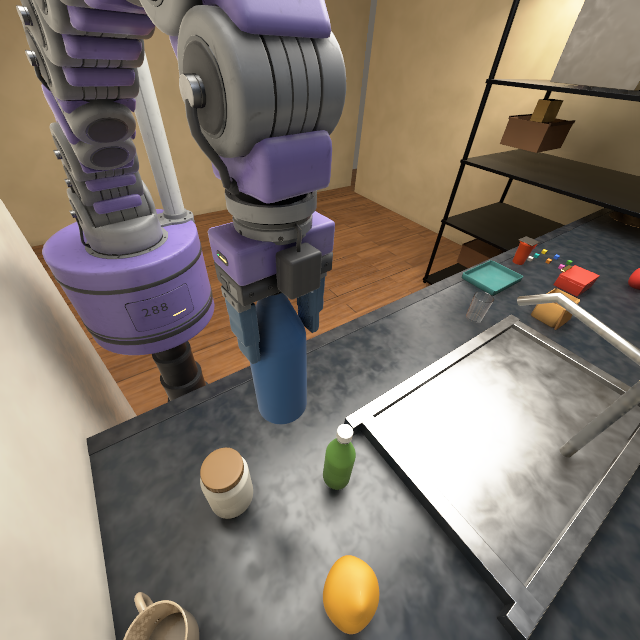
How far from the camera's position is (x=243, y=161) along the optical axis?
19.6 centimetres

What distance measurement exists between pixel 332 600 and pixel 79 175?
0.85 m

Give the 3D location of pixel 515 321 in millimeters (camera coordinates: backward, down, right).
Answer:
(-1092, 5, 690)

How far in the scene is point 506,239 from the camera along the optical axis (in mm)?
2360

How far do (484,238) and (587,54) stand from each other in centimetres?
107.7

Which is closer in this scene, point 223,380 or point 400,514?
point 400,514

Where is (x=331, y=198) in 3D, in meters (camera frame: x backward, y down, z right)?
(-4.547, -1.785, 0.169)

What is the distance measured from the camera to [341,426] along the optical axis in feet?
1.91

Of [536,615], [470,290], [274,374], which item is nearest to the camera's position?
[274,374]

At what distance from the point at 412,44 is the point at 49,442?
4408 mm

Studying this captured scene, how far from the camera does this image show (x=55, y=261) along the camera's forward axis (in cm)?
67.2

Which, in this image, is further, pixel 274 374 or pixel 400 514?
pixel 400 514

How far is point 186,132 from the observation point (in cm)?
333.1

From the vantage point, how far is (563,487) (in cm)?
69.0

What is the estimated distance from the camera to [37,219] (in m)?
3.04

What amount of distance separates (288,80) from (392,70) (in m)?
4.46

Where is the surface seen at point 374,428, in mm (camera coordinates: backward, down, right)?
(-756, 265, 133)

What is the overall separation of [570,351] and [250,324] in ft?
3.69

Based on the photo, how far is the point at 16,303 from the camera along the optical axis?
0.66 meters

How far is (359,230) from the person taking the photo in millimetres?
3787

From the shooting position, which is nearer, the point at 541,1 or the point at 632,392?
the point at 632,392

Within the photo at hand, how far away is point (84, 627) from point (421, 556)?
553mm

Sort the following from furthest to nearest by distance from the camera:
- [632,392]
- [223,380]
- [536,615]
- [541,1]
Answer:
[541,1] > [223,380] > [632,392] > [536,615]
